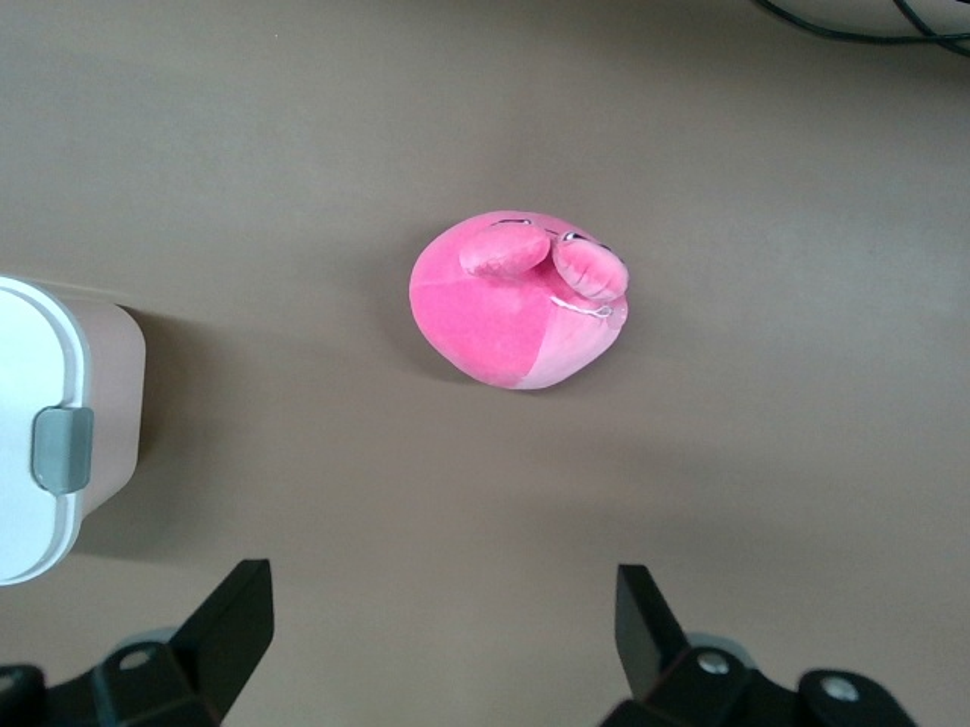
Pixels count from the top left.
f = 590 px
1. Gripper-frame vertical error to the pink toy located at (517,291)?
8.3 centimetres up.
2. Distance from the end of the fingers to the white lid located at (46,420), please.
About 40.3 centimetres.
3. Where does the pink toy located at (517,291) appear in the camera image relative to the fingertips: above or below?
Above.
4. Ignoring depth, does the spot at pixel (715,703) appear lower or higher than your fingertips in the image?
Lower.
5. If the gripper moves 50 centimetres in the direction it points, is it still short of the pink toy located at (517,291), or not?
No.
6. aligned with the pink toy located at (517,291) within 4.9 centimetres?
No.
